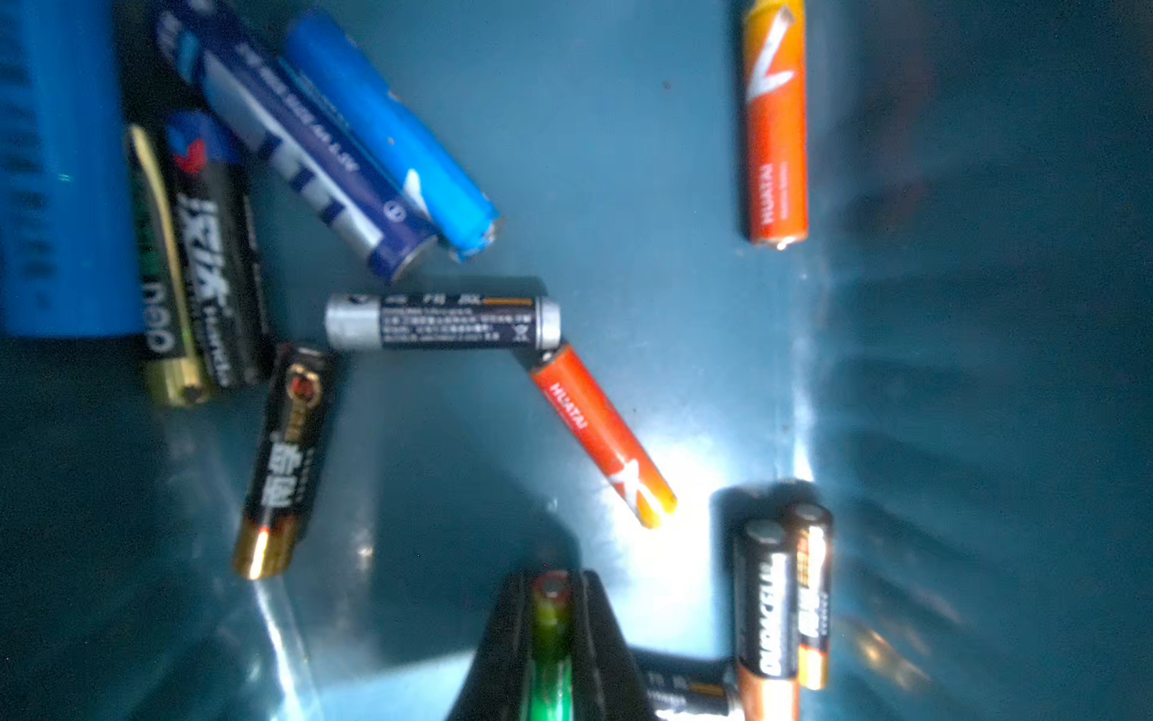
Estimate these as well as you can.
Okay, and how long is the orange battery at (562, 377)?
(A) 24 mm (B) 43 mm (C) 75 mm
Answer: (B)
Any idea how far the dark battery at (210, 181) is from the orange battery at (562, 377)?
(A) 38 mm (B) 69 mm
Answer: (B)
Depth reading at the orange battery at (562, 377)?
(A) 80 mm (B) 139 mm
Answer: (A)
